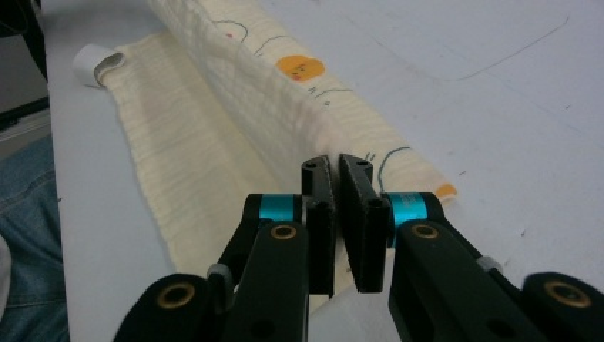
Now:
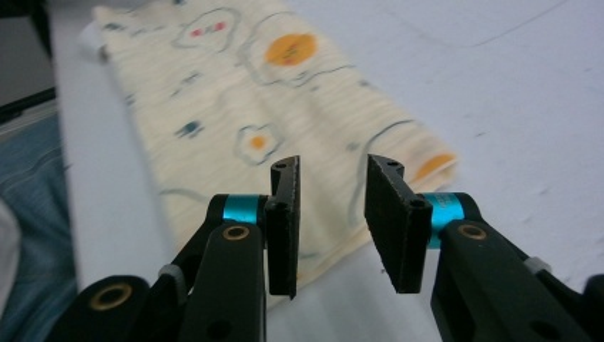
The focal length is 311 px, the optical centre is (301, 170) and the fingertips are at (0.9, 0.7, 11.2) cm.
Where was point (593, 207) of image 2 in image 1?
[572, 250]
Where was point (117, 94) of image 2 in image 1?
[115, 122]
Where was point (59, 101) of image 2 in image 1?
[54, 129]
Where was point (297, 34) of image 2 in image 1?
[304, 57]
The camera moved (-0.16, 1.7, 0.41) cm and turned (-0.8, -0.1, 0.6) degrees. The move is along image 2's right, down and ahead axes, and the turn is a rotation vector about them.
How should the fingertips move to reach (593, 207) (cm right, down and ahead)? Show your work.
Match in image 1: (572, 250)
Lens distortion: small
With the camera's turn undone = (572, 250) rotated by (0.8, 0.1, -0.6) degrees = (573, 243)
Disparity in y = 243 - 207 = 36 px
Pixels from centre = 243 - 170 = 73 px
Depth = (focal length * move down - pixels from centre * move ahead) / disparity = (311 * 1.7 - 73 * 0.41) / 36 = (528.7 - 29.93) / 36 = 498.77 / 36 = 13.9 cm
Right of the camera ≈ 13.2 cm
Down from the camera ≈ 1.7 cm
Offset = (right, down, depth) - fingertips = (13.2, 1.7, 13.9) - (0.9, 0.7, 11.2) = (12.3, 1.0, 2.7) cm
Would the fingertips close on that exact spot? no
